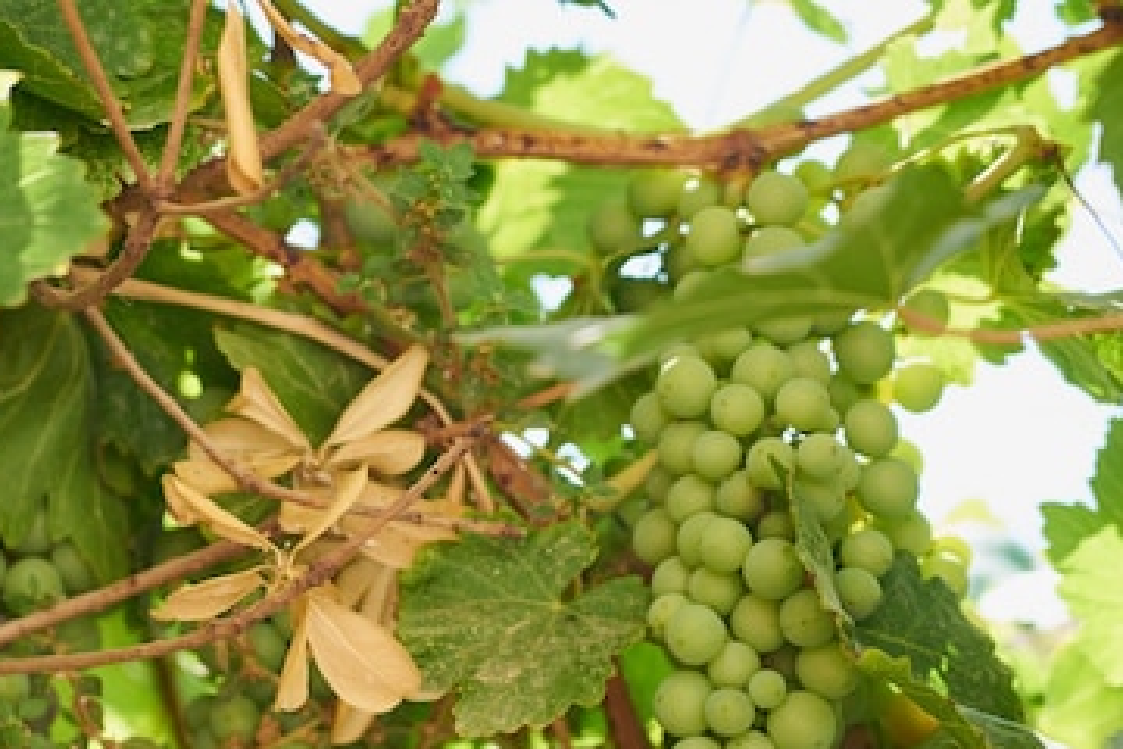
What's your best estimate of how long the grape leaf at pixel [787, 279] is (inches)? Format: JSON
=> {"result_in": 4.6}
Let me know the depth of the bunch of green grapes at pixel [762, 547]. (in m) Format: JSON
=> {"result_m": 0.819}
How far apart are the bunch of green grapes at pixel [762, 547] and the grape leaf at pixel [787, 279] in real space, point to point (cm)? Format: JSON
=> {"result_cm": 10.7}
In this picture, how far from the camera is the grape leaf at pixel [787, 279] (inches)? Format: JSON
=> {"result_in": 28.7}
